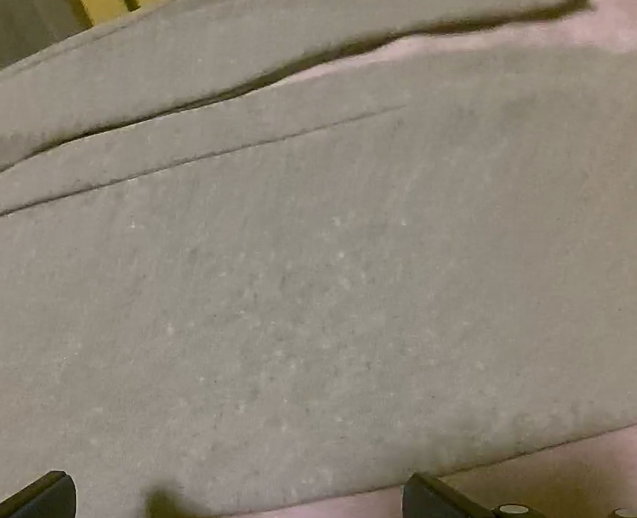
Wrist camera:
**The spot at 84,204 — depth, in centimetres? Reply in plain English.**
Estimated at 26.2 centimetres.

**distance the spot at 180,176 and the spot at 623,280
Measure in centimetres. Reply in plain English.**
Best guess: 20.9 centimetres.

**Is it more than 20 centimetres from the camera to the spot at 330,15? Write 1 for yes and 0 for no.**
1

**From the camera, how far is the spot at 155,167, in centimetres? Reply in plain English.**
I'd estimate 26.8 centimetres.

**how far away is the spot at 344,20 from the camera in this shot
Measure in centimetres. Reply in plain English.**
Approximately 32.8 centimetres.

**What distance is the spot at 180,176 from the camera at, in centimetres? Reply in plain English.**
Roughly 25.6 centimetres from the viewpoint.

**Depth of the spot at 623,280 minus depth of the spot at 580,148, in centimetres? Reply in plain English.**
-3.8 centimetres, approximately.

